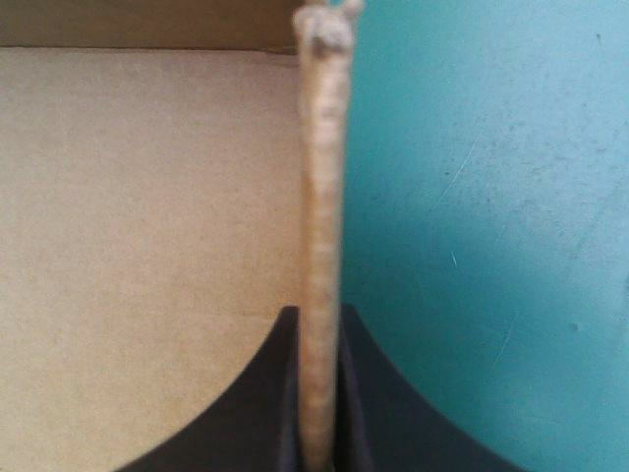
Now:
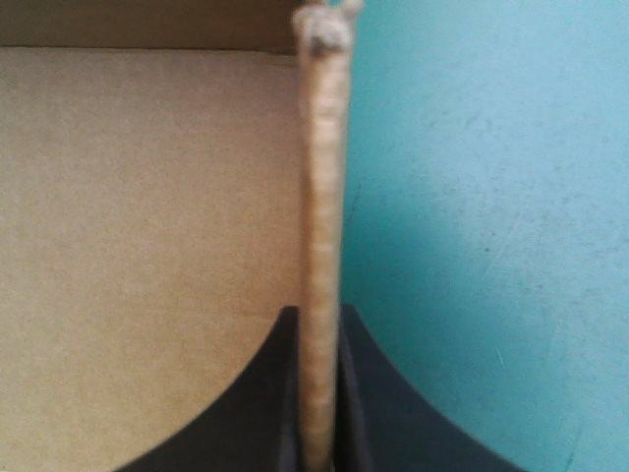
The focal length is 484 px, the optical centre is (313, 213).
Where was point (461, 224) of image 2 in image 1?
[427, 154]
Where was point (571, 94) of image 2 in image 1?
[519, 39]
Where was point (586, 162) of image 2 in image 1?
[529, 95]
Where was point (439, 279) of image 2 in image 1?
[409, 200]
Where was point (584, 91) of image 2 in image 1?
[530, 35]
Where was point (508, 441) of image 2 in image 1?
[459, 325]
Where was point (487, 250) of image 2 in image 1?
[448, 173]
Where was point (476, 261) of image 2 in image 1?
[438, 183]
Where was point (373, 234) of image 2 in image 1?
[358, 166]
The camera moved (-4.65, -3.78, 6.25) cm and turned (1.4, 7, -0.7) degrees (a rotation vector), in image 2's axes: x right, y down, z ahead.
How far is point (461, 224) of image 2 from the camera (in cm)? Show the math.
In image 1: (427, 154)
Lens distortion: small
Without the rotation = (427, 154) rotated by (-1.4, -7, 0.7) degrees = (366, 168)
Shift in x = 366 - 461 = -95 px
Pixels from centre = 366 - 313 = 53 px
Depth = (focal length · move right - pixels from centre · move ahead) / shift = (484 · (-4.65) - 53 · 6.25) / (-95) = (-2250.6 - 331.25) / (-95) = -2581.85 / (-95) = 27.2 cm
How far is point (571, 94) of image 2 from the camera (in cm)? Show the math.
In image 1: (519, 39)
Lens distortion: small
Without the rotation = (519, 39) rotated by (-1.4, -7, 0.7) degrees = (453, 61)
Shift in x = 453 - 571 = -118 px
Pixels from centre = 453 - 313 = 140 px
Depth = (focal length · move right - pixels from centre · move ahead) / shift = (484 · (-4.65) - 140 · 6.25) / (-118) = (-2250.6 - 875) / (-118) = -3125.6 / (-118) = 26.5 cm
